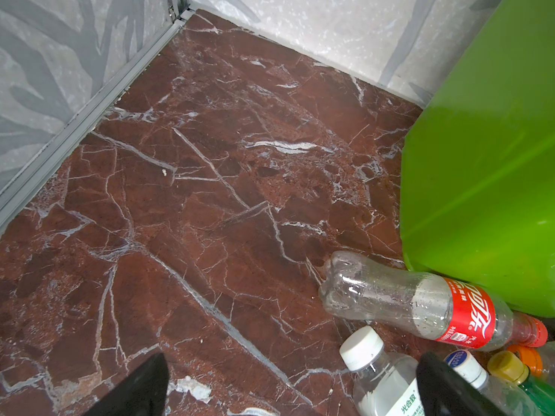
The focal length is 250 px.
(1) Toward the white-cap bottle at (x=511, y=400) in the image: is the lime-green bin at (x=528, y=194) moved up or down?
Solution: Down.
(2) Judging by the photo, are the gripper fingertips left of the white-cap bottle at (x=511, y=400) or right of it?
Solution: Left.
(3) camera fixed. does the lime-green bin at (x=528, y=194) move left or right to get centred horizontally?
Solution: Left.
